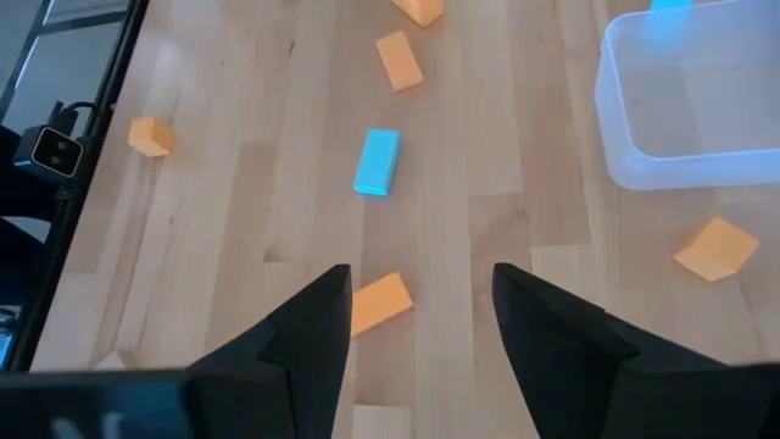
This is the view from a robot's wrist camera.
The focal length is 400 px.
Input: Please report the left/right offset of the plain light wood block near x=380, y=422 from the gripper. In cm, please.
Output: 1.8 left
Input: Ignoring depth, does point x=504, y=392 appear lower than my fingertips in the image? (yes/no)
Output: Yes.
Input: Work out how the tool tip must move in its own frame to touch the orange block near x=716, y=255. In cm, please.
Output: 21.3 right, 6.2 down and 14.9 forward
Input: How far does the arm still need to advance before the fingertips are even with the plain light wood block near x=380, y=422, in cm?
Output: 13.3
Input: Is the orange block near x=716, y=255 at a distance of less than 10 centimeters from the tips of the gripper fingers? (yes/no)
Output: No.
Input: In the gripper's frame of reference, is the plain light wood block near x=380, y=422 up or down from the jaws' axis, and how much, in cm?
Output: 19.7 down
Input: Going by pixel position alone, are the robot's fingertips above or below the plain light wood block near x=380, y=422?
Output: Above.
